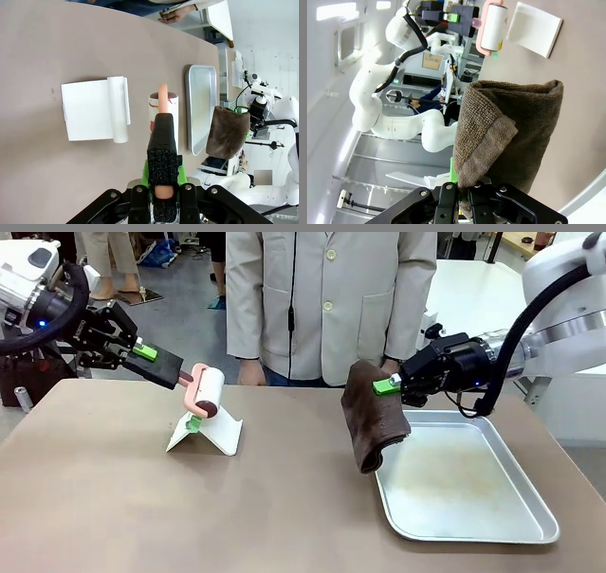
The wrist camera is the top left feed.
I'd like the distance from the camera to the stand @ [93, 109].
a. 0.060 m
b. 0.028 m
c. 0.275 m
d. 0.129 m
c.
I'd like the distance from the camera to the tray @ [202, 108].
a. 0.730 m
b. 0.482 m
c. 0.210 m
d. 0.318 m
a.
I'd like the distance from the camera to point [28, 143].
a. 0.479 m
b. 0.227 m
b.
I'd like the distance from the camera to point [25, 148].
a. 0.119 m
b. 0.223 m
b.
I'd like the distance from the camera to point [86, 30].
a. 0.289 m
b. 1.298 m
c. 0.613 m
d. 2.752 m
a.
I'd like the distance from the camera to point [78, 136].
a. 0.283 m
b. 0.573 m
a.
